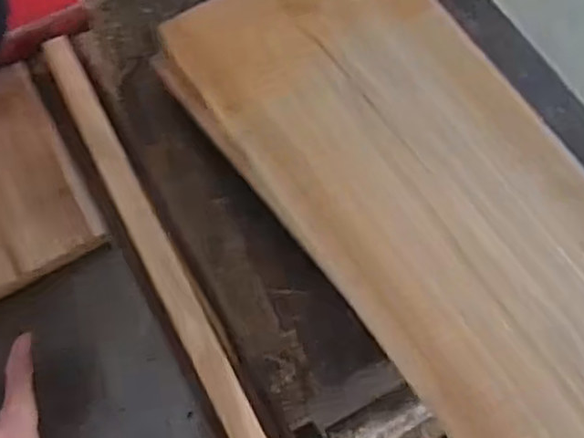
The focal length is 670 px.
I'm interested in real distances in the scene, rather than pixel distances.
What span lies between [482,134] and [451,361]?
0.668 ft

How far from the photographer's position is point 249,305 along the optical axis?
23.45 inches

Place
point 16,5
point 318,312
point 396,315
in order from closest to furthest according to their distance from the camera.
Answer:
point 396,315
point 318,312
point 16,5

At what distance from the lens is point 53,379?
56.1cm

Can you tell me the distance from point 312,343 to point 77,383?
207 mm

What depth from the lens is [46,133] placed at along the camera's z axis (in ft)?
2.058

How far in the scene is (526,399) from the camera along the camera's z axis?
20.61 inches

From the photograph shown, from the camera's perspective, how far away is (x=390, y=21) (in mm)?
640

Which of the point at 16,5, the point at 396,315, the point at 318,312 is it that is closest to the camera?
the point at 396,315

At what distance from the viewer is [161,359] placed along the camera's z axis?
58.0 centimetres

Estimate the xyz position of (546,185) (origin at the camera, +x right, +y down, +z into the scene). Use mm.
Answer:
(216, -29, 588)

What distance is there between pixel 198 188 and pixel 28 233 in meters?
0.160

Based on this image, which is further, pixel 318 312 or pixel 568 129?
pixel 568 129

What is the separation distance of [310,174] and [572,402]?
27.2 centimetres

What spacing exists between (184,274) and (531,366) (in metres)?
0.284

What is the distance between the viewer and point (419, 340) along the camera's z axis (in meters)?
0.535

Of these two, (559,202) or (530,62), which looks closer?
(559,202)

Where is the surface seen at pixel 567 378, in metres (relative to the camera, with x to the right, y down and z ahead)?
(0.210, 0.122, 0.531)

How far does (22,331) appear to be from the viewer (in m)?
0.561

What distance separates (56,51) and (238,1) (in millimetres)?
180

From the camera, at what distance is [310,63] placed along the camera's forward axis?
0.614 meters

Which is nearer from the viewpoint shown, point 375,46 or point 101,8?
point 375,46

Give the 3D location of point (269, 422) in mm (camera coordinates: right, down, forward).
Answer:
(-19, 164, 542)
